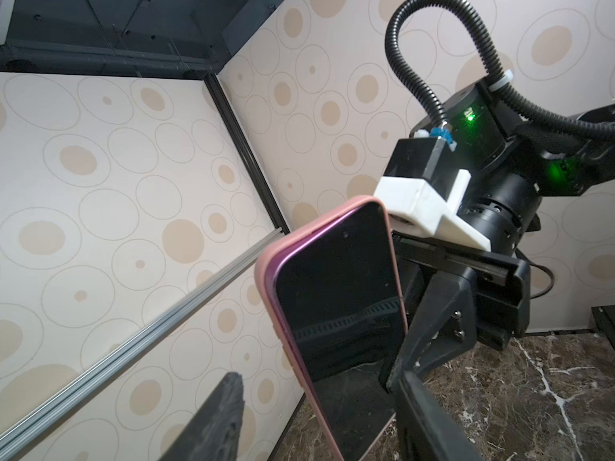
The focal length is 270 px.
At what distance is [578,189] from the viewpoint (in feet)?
0.667

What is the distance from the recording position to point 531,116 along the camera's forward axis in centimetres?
19.6

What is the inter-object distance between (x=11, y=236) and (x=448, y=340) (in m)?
0.657

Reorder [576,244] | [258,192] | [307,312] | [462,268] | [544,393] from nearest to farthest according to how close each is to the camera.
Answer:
[307,312] < [462,268] < [544,393] < [576,244] < [258,192]

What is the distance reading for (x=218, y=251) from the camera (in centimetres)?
76.1

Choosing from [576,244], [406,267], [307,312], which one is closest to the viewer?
[307,312]

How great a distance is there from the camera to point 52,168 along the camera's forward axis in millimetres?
532

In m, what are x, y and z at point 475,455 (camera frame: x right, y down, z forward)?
(0.038, 0.047, 0.059)

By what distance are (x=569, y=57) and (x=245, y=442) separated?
1.034 m

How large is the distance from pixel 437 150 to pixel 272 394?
31.88 inches

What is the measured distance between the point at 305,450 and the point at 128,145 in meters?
0.790

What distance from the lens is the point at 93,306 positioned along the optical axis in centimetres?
52.8

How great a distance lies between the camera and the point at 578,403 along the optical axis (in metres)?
0.453

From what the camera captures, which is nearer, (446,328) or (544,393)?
(446,328)

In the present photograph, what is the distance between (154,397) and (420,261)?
619mm

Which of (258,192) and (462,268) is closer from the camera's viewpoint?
(462,268)

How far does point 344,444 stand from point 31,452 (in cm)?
55.5

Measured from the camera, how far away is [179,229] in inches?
27.25

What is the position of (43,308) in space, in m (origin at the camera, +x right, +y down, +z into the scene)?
(-0.444, 0.123, 0.478)

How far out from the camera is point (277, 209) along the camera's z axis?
93.4 centimetres

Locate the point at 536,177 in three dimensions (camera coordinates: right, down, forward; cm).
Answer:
(19.3, -4.2, 22.0)

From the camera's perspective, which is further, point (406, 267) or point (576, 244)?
point (576, 244)

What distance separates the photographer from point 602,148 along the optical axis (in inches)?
7.33
